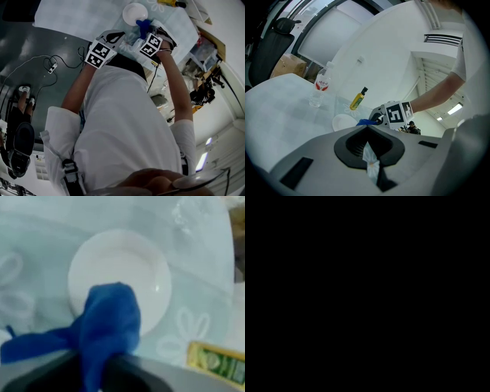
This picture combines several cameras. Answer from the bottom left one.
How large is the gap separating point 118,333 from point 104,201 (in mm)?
213

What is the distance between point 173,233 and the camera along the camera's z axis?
0.808 ft

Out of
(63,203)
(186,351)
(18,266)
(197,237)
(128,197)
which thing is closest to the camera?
(18,266)

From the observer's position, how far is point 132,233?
0.611ft

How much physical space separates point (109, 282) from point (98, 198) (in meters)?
0.153

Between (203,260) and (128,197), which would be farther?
(203,260)

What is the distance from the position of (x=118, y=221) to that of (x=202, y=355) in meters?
0.272

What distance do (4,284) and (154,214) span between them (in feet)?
0.932

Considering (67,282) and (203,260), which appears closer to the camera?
(67,282)

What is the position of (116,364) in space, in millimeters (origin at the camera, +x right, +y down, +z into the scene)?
(-2, 50, 89)

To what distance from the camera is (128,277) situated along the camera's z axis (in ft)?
0.616

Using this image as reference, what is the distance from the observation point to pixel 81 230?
181mm

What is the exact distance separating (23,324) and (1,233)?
14.7cm

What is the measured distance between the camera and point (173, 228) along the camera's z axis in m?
0.248

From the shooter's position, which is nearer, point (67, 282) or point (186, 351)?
point (67, 282)

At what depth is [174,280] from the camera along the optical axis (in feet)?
0.780

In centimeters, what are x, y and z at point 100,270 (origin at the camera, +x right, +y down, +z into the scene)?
(-2.9, -3.1, 17.2)

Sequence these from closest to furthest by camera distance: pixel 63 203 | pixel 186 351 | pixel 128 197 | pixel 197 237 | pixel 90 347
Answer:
pixel 90 347, pixel 63 203, pixel 128 197, pixel 186 351, pixel 197 237

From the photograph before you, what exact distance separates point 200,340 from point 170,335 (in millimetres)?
85

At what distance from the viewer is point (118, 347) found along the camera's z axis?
0.104 metres

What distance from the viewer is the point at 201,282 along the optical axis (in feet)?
0.875

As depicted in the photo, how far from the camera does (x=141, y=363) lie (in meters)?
0.086

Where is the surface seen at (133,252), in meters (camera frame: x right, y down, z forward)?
(0.017, -0.060, 0.190)
